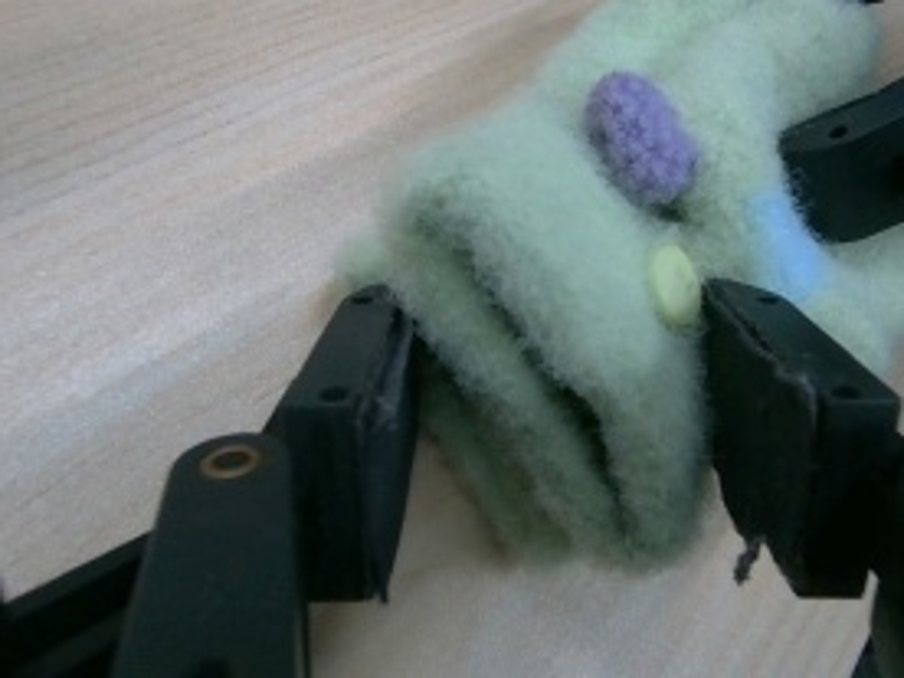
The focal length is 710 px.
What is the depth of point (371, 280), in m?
0.11
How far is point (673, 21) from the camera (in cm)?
13.0
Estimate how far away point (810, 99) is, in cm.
12.5
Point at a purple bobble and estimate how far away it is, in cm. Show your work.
Position in the image: (637, 129)
Edges: (606, 80), (676, 198)
Size in the image = √((676 − 606)² + (198 − 80)²) = 137 px
Physical size ≈ 2.1 cm
Distance from the camera = focal length × physical size / size in the image = 710 × 2.1 / 137 = 10.9 cm
